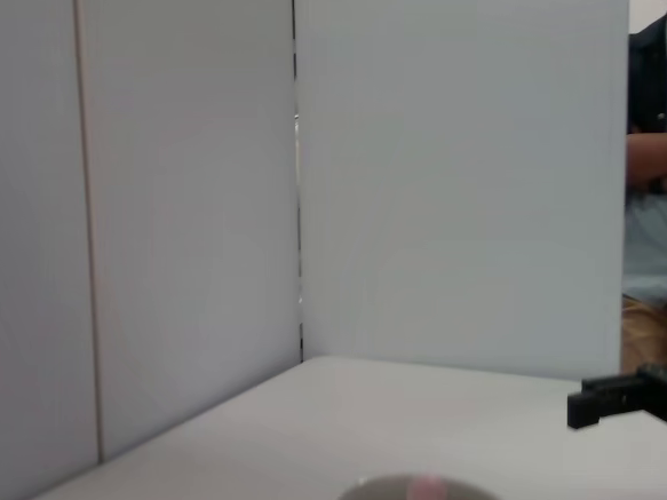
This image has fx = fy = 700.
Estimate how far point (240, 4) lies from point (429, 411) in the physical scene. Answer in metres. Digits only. 0.489
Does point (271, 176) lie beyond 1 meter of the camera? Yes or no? No.
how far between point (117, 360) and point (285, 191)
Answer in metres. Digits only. 0.345
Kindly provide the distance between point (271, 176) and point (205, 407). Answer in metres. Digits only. 0.289
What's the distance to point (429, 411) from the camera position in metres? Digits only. 0.725
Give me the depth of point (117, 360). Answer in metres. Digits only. 0.621
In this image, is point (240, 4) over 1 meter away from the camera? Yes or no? No.
